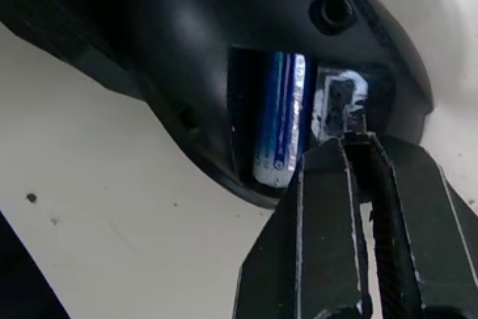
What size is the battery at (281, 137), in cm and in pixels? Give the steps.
Real span: about 3.3 cm
Opposite edges: (274, 187), (293, 54)
Span in pixels = sqrt((293 - 274)^2 + (187 - 54)^2) = 134 px
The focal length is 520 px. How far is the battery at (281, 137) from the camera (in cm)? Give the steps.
Distance from the camera = focal length * real span / span in pixels = 520 * 3.3 / 134 = 12.8 cm
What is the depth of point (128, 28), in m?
0.12
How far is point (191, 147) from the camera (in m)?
0.13
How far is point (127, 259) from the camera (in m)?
0.17
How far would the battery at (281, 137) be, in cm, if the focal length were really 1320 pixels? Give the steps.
Distance from the camera = focal length * real span / span in pixels = 1320 * 3.3 / 134 = 32.5 cm
